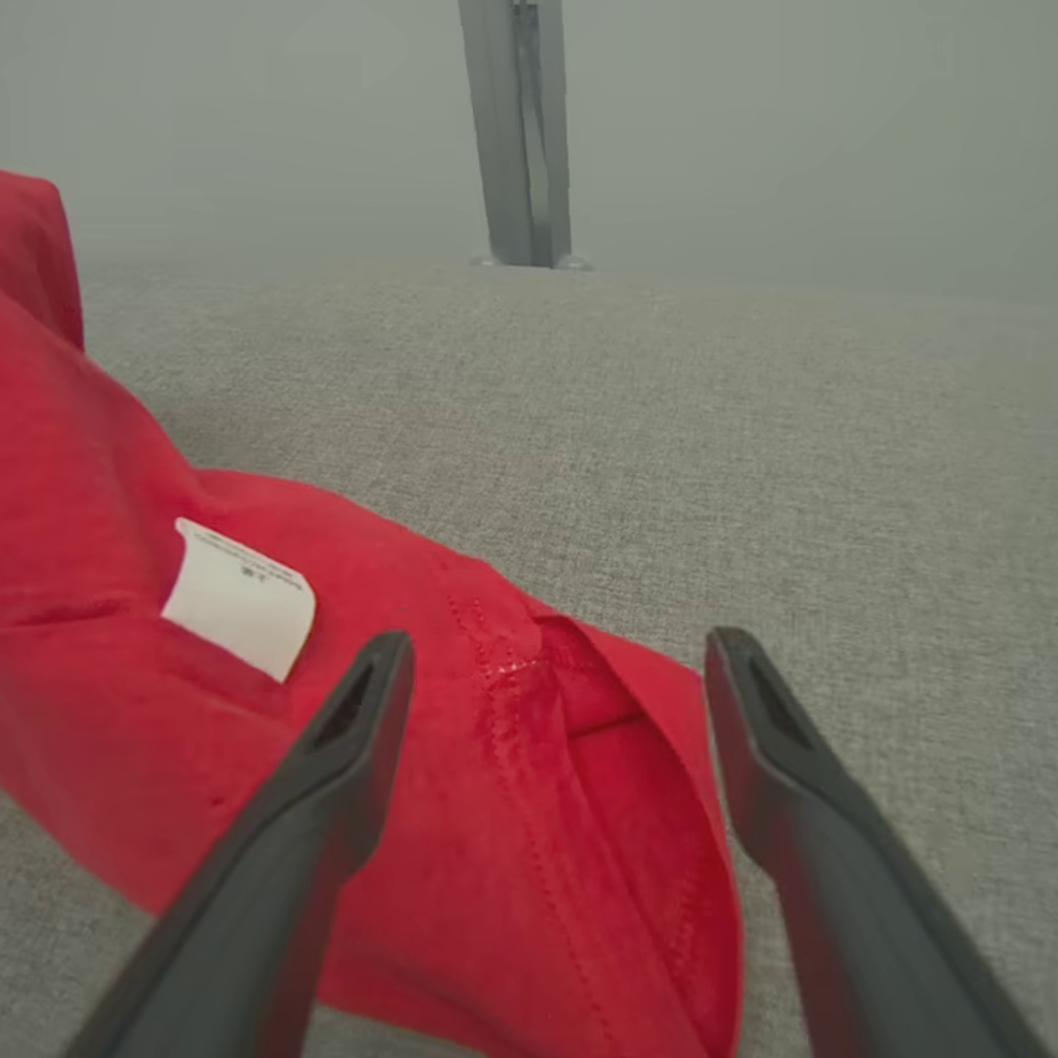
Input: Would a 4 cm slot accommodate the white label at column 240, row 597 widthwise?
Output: yes
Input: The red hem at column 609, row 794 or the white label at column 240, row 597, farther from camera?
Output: red hem
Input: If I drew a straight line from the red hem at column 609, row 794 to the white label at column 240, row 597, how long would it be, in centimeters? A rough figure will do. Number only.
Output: 8
